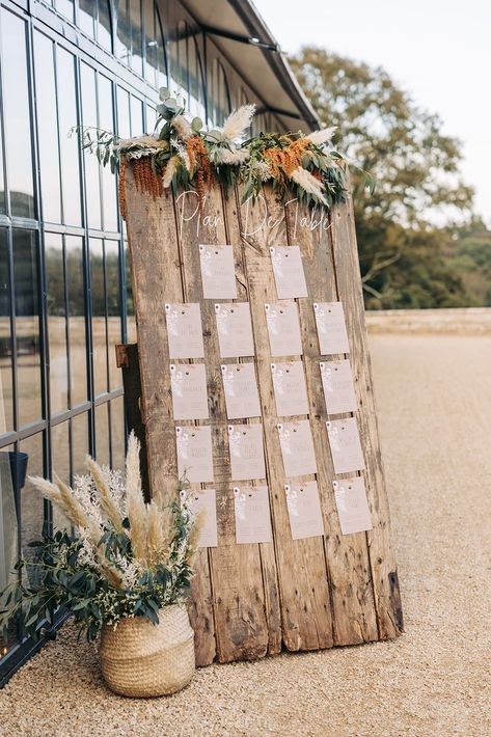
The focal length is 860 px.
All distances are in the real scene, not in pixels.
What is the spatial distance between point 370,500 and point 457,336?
19782 millimetres

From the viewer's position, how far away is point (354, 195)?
101 ft

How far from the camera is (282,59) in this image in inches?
314

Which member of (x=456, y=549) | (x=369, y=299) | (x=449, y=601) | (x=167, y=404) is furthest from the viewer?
(x=369, y=299)

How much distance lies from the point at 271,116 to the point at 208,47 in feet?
13.4

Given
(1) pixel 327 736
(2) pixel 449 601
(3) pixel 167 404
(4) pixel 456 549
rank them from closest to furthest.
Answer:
(1) pixel 327 736 < (3) pixel 167 404 < (2) pixel 449 601 < (4) pixel 456 549

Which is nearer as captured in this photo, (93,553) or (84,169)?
(93,553)

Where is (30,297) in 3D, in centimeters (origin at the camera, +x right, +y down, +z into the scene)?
(-97, -32, 384)

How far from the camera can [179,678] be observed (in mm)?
3295

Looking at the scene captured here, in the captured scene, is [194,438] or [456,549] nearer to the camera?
[194,438]

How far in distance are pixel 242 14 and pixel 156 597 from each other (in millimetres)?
4848

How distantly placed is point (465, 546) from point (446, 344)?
15976 millimetres

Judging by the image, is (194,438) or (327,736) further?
(194,438)

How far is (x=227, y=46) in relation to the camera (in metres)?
7.89

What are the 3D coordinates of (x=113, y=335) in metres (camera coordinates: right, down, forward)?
(-0.81, -0.20, 5.25)

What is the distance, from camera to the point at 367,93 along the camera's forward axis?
33.0 m

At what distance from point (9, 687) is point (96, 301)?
226cm

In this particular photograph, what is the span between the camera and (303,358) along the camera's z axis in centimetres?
381

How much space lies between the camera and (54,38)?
4152mm

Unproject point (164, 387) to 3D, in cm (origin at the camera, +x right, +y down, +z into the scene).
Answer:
(-34, 8, 362)

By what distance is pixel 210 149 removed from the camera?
3.57m

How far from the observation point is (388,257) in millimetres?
32281

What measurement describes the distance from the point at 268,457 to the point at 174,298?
799 mm
